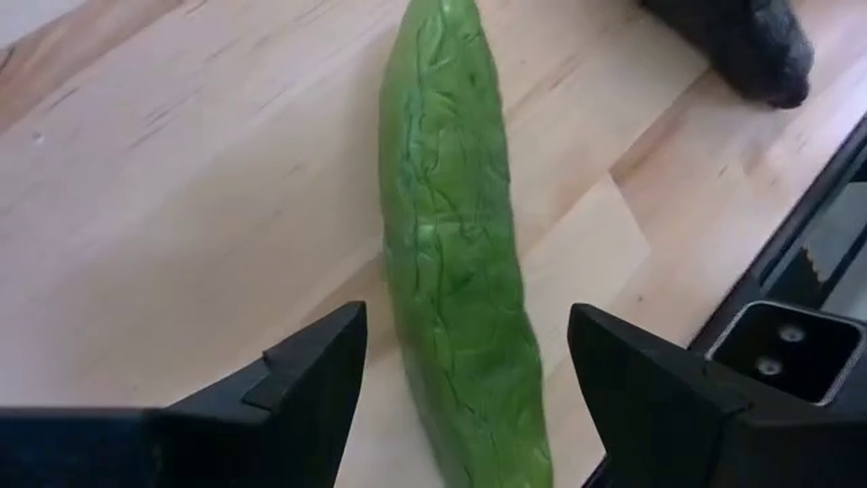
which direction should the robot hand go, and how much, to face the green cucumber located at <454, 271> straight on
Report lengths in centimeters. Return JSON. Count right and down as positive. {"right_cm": -0.6, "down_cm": -1.4}
